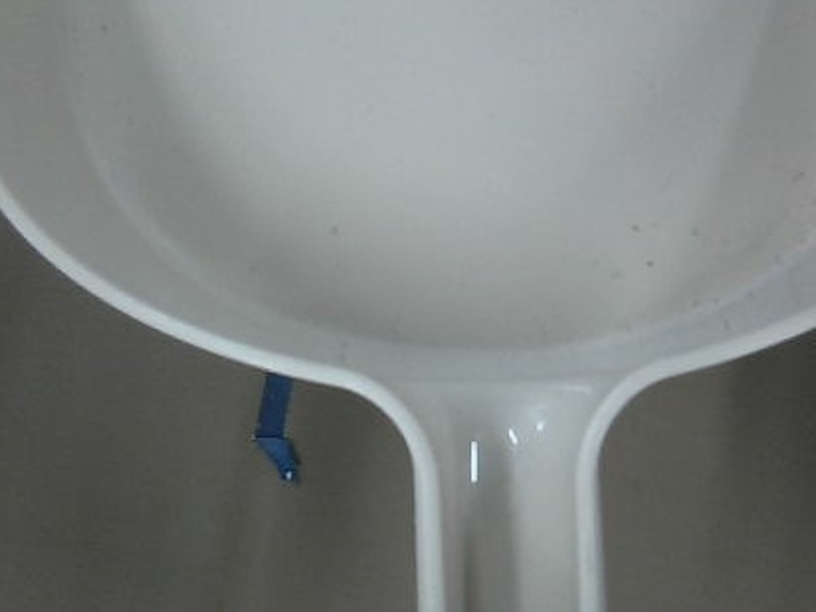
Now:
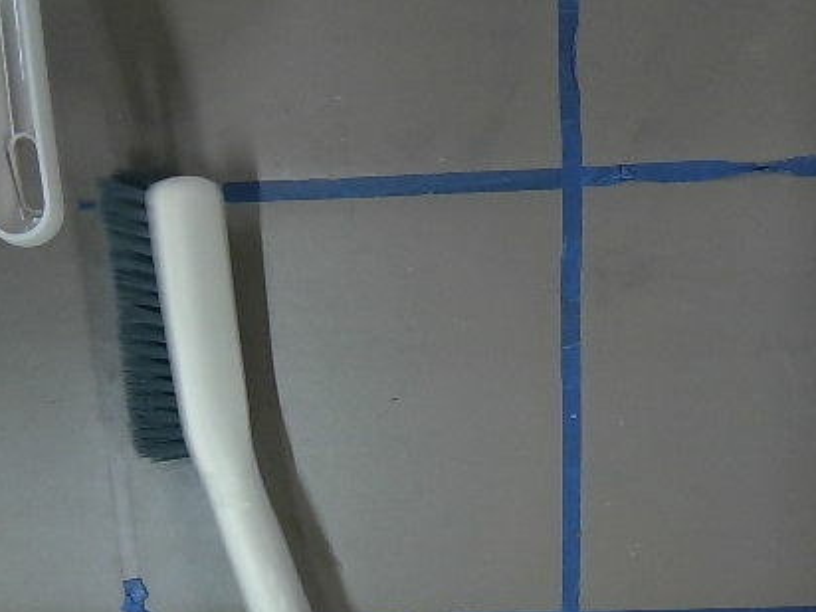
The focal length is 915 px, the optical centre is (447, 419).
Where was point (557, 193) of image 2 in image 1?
out of view
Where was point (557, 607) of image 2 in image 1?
out of view
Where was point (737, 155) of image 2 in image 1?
out of view
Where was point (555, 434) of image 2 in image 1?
out of view
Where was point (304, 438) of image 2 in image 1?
out of view
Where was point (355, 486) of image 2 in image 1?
out of view
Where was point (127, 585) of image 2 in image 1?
out of view
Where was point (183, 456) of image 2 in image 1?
out of view
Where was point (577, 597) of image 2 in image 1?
out of view
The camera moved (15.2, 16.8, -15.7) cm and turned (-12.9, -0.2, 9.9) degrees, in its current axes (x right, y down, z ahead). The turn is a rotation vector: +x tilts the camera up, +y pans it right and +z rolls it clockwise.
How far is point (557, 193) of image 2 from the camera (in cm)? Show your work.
Match in image 1: out of view, so can't triangulate
Depth by eye ≈ 46.0 cm
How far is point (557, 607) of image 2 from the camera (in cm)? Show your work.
Match in image 1: out of view, so can't triangulate
Depth by eye ≈ 51.2 cm
